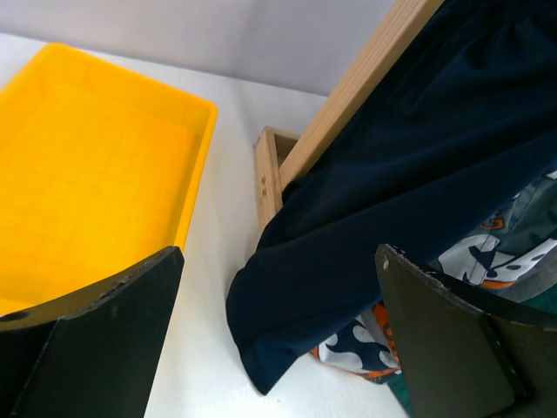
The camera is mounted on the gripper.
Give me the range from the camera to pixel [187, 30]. Looks like 610 mm.
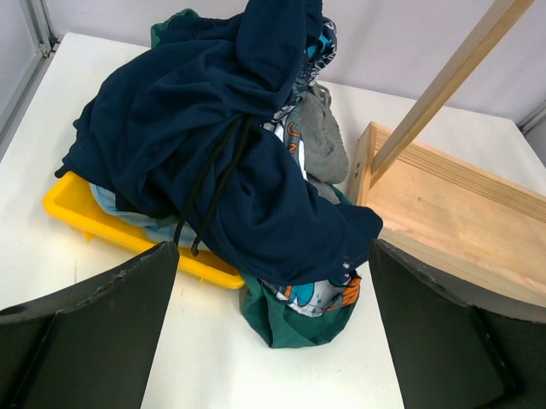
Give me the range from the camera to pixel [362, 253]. Looks like 405 mm.
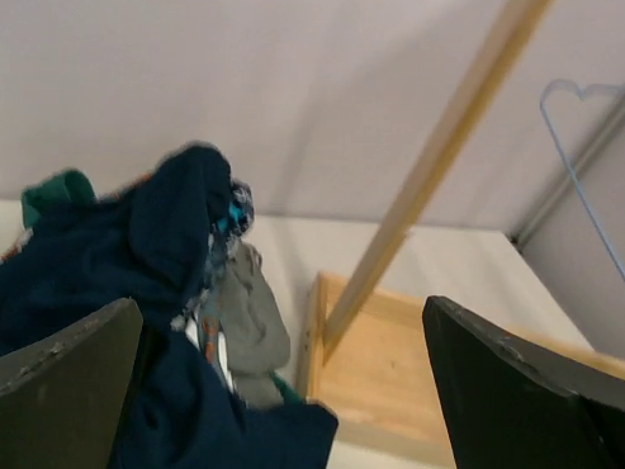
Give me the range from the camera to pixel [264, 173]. Looks like 817 mm.
